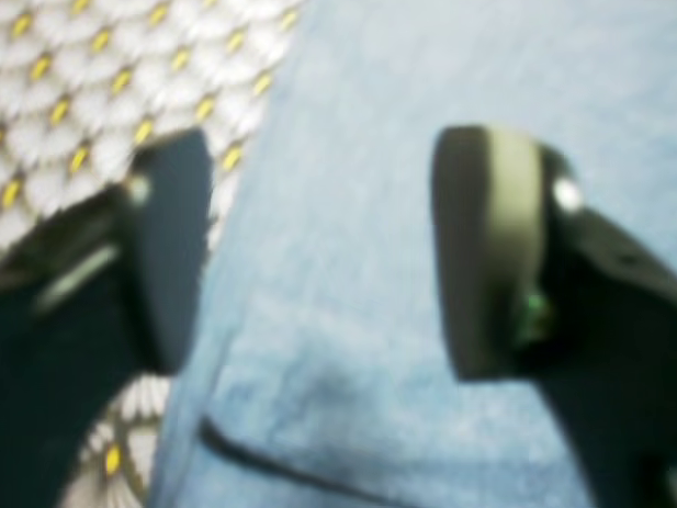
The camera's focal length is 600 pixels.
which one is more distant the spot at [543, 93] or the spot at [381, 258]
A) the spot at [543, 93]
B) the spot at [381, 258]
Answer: A
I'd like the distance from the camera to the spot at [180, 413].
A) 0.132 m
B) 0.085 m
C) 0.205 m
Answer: C
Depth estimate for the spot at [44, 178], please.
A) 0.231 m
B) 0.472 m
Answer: A
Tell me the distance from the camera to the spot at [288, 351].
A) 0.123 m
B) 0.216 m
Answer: B
